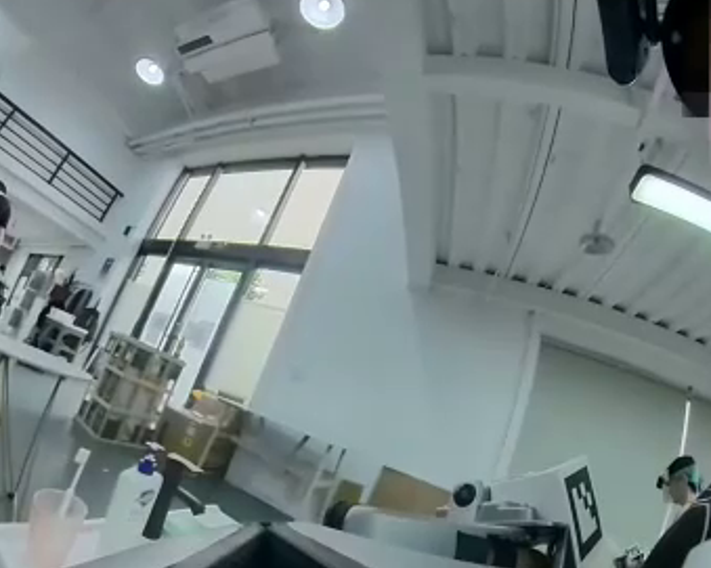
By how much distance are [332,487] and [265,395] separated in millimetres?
1138

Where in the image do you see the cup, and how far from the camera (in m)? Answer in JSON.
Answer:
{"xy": [53, 527], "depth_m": 0.193}

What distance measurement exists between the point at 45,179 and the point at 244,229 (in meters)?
3.723

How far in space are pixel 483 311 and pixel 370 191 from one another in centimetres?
189.8

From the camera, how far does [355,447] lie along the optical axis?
2.541 m

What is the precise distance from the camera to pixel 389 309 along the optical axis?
10.348ft

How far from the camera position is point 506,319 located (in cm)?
291.6

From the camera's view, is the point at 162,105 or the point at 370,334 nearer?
the point at 370,334

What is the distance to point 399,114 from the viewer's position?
165.2 cm

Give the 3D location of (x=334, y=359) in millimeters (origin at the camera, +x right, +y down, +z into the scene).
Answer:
(-183, 712, 2996)

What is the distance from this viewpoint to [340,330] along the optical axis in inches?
123.64

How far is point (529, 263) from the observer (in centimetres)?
267.5

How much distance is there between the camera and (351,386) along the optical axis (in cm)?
282.9

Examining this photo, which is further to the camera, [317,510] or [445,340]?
[445,340]

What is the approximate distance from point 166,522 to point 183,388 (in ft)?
11.529

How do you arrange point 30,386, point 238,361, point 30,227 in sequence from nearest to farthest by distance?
point 30,386 → point 238,361 → point 30,227

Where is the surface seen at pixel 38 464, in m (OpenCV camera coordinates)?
(-1.689, 0.909, 0.960)

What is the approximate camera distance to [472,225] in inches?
100.80
